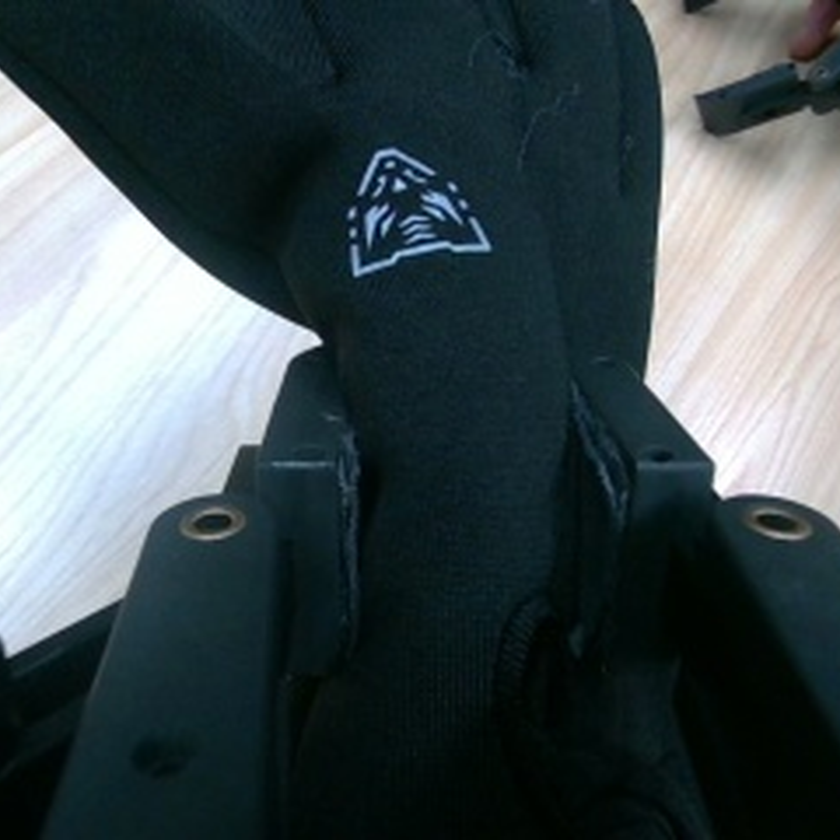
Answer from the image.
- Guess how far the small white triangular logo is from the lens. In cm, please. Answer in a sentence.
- The camera is separated from the small white triangular logo by 9.5 cm.
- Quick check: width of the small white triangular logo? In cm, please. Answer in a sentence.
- The small white triangular logo has a width of 1.5 cm.
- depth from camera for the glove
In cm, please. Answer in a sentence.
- In this image, the depth of the glove is roughly 9.0 cm.
